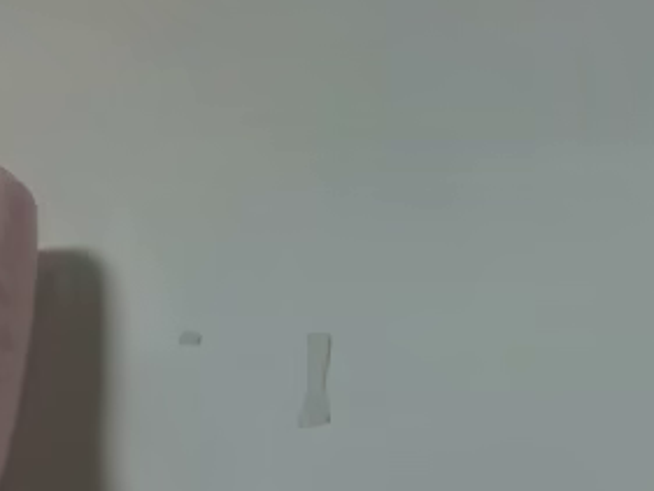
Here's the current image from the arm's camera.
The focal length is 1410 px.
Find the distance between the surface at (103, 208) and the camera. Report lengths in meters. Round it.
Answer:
0.55
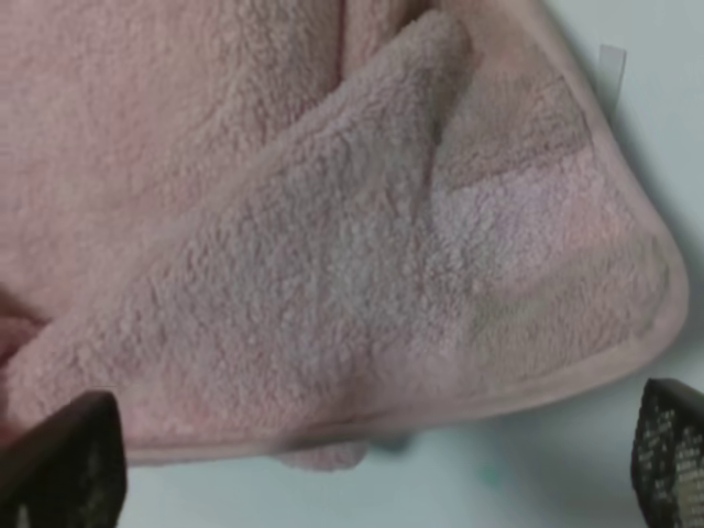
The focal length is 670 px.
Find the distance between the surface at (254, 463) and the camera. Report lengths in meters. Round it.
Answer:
0.24
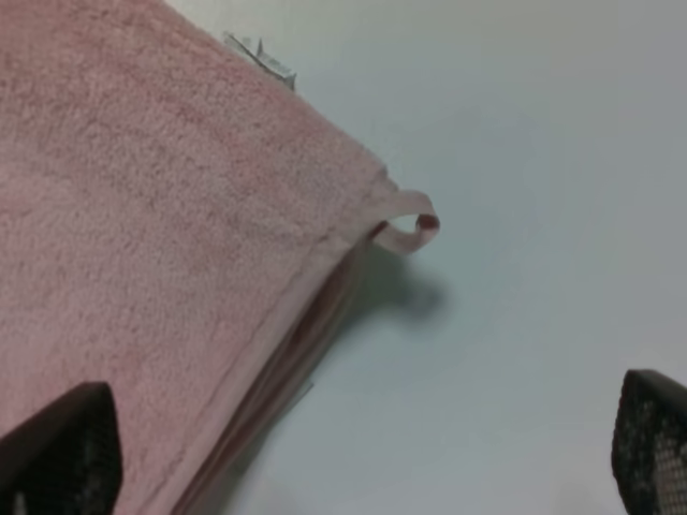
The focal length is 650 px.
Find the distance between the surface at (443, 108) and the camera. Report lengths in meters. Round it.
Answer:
0.25
